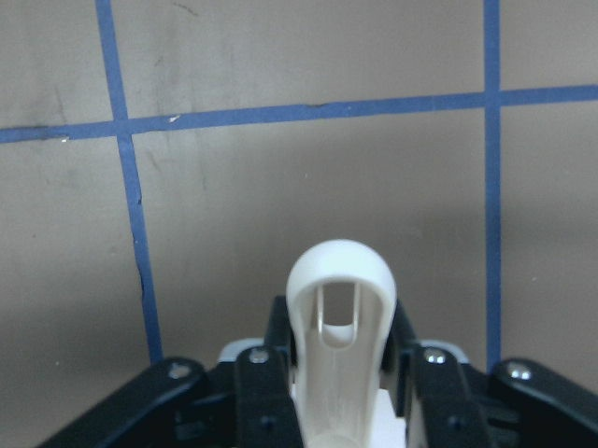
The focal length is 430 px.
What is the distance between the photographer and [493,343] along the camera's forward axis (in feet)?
0.973

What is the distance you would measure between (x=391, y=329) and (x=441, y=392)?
41mm

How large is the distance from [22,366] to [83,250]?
0.330 ft

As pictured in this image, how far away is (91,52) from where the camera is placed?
0.949ft

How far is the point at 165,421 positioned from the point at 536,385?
0.274 feet

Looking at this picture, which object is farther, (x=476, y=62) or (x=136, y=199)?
(x=136, y=199)

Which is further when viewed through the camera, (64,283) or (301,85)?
(64,283)

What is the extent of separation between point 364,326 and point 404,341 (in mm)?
23

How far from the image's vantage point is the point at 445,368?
0.101 meters

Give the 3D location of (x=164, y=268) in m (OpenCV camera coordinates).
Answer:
(-0.096, 0.032, 0.302)

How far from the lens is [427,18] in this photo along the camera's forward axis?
0.901 feet

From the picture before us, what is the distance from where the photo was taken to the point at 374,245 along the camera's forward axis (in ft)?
0.959

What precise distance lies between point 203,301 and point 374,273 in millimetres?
199

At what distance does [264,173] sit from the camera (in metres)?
0.291

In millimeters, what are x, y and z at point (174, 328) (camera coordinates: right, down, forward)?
(-91, 75, 305)

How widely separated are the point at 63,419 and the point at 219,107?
25.5cm

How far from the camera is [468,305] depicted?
294mm

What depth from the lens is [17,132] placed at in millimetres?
298

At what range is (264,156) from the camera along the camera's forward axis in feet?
0.951

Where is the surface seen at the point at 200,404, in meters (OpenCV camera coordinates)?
(-0.024, 0.043, 0.101)

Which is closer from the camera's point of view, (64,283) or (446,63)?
(446,63)
